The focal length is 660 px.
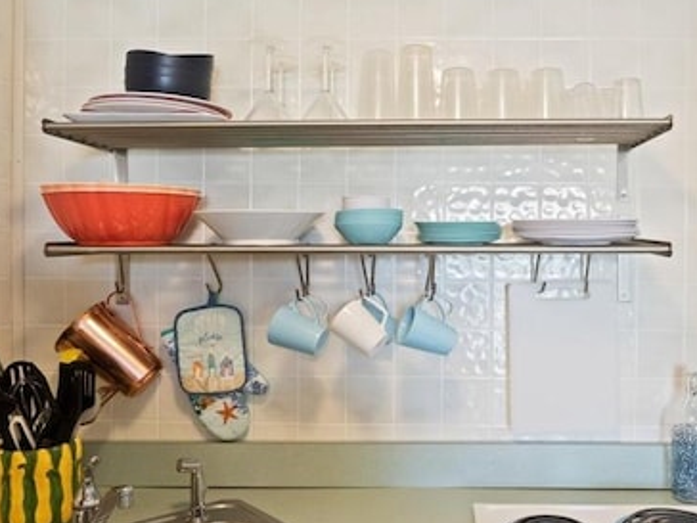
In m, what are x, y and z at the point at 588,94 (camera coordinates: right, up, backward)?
(0.49, 0.34, -1.32)

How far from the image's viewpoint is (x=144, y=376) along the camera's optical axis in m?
1.51

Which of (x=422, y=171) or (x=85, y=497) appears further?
(x=422, y=171)

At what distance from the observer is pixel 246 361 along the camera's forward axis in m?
1.53

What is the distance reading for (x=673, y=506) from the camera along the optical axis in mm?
1302

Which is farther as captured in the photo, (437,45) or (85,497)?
(437,45)

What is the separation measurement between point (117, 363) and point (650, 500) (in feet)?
3.94

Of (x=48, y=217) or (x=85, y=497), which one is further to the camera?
(x=48, y=217)

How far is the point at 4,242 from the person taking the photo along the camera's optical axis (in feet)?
5.27

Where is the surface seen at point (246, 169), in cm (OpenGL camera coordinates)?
(-23, 21, -159)

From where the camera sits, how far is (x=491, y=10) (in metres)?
1.52

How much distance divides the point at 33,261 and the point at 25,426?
17.6 inches

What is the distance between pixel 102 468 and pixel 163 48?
0.97 metres

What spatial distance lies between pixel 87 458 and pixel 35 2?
104 cm

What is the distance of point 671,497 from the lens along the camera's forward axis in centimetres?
136

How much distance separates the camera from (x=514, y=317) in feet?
4.83

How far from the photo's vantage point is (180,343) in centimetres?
152

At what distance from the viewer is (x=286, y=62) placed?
5.07ft

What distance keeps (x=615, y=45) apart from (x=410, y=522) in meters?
1.15

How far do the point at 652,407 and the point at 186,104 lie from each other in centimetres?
119

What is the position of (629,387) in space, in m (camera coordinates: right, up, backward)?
(0.65, -0.29, -1.44)
